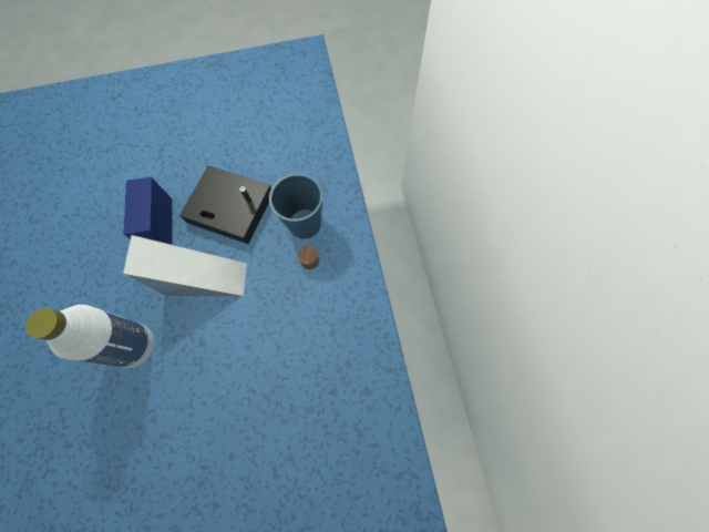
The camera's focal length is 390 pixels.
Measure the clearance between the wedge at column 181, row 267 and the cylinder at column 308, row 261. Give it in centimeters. 8
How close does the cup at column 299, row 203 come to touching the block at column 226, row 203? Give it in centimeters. 4
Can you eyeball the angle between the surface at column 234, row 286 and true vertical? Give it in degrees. 48
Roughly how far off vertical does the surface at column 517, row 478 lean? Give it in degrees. 0
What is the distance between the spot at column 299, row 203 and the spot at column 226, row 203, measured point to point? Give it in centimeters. 11
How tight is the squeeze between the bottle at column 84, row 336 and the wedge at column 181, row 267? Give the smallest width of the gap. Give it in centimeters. 5
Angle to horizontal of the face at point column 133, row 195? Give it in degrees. 0
